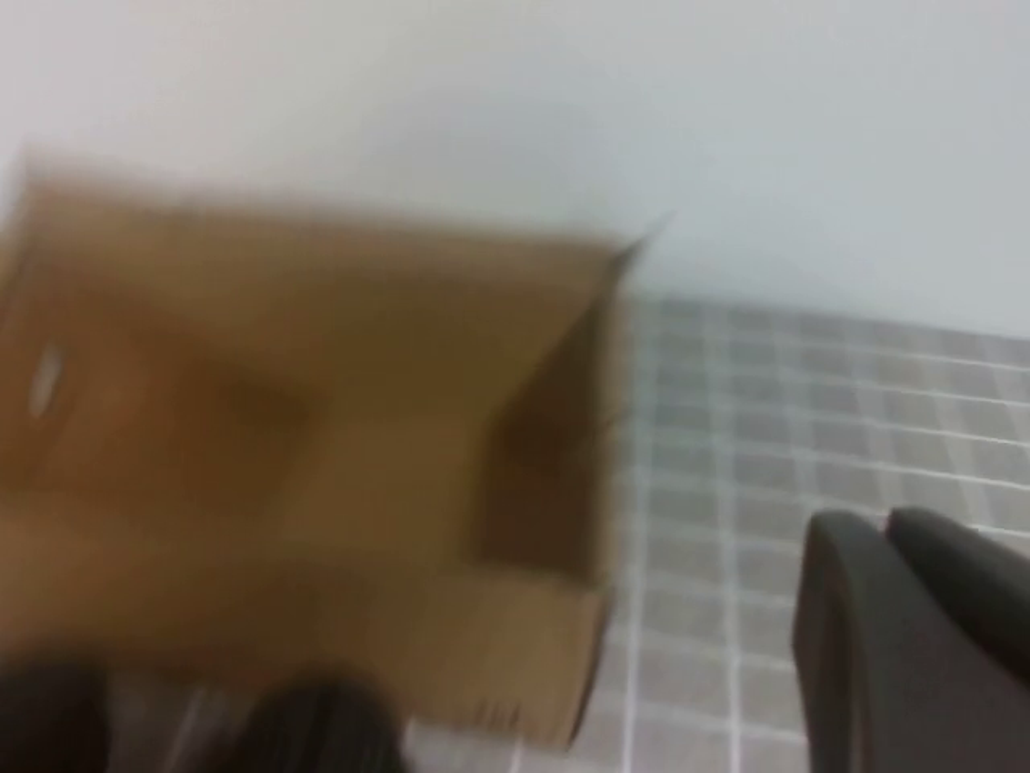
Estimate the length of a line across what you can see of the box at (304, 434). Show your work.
Physical span ≈ 22.9 cm
Endpoints: (274, 683), (330, 220)
Apparent span = √((330 − 274)² + (683 − 220)²) = 466 px
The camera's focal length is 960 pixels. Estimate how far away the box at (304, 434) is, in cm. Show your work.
Distance = focal length × physical span / apparent span = 960 × 22.9 / 466 = 47.2 cm
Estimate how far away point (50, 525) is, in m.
0.368
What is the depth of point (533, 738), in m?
0.422
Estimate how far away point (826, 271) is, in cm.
66.0
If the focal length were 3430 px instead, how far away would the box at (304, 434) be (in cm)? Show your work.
Distance = focal length × physical span / apparent span = 3430 × 22.9 / 466 = 168.6 cm
